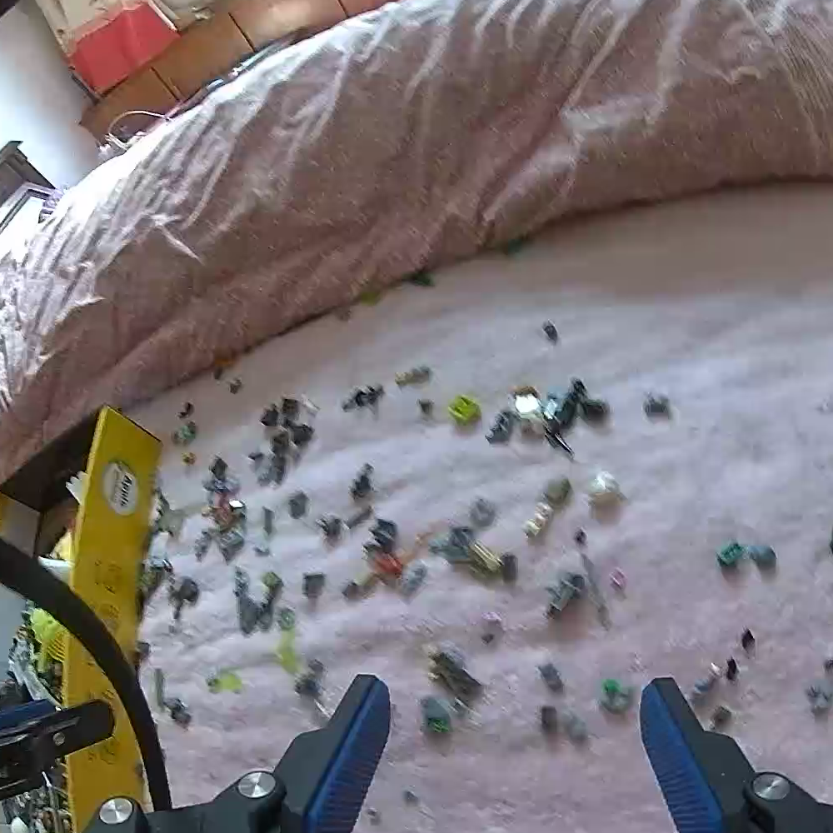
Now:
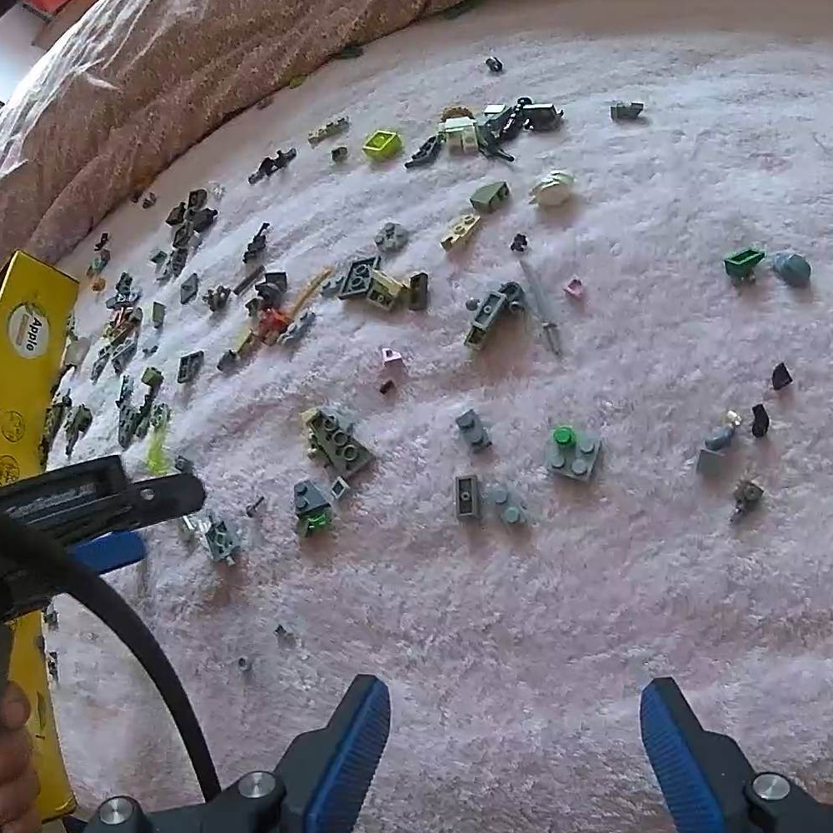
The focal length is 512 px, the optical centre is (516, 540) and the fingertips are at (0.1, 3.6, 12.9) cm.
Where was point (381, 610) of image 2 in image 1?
[486, 784]
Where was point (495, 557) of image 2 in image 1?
[564, 754]
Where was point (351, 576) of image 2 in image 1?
[464, 761]
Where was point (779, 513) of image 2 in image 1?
[740, 723]
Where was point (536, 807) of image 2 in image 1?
out of view
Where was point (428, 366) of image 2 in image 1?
[518, 625]
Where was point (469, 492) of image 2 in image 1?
[549, 717]
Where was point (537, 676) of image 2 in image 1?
[589, 824]
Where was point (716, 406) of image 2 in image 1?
[704, 660]
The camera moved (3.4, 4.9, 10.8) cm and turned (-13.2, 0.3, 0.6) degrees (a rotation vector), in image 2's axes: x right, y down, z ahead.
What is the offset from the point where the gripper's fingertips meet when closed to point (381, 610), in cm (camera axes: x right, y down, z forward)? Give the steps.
Match in image 1: (486, 784)
Lens distortion: large, but it has little effect on this depth
With the camera's turn undone = (486, 784) rotated by (13.2, -0.3, -0.6) degrees = (487, 652)
Shift in x = 487 − 381 = 106 px
Pixels from centre = 487 − 516 = -29 px
Depth = (focal length × move right − pixels from centre × move ahead) / shift = (512 × 3.4 − (-29) × 10.8) / 106 = (1740.8 − (-313.2)) / 106 = 2054 / 106 = 19.4 cm
Right of the camera = (x − centre x) × depth / focal length = (381 − 516) × 19.4 / 512 = -5.1 cm
Down from the camera = (y − centre y) × depth / focal length = (610 − 540) × 19.4 / 512 = 2.7 cm
From the fingertips = (right, down, depth) − fingertips = (-5.1, 2.7, 19.4) − (0.1, 3.6, 12.9) = (-5.2, -0.9, 6.5) cm
If I closed now, would that point be between the fingertips? no
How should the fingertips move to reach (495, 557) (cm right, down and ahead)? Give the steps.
Match in image 1: (564, 754)
Lens distortion: too large to triangulate
Depth ≈ 17.9 cm
Right of the camera = (x − centre x) × depth / focal length = (495 − 516) × 17.9 / 512 = -0.7 cm
Down from the camera = (y − centre y) × depth / focal length = (557 − 540) × 17.9 / 512 = 0.6 cm
From the fingertips = (right, down, depth) − fingertips = (-0.7, 0.6, 17.9) − (0.1, 3.6, 12.9) = (-0.8, -3.0, 5.0) cm
If I closed now, would that point be between the fingertips? no
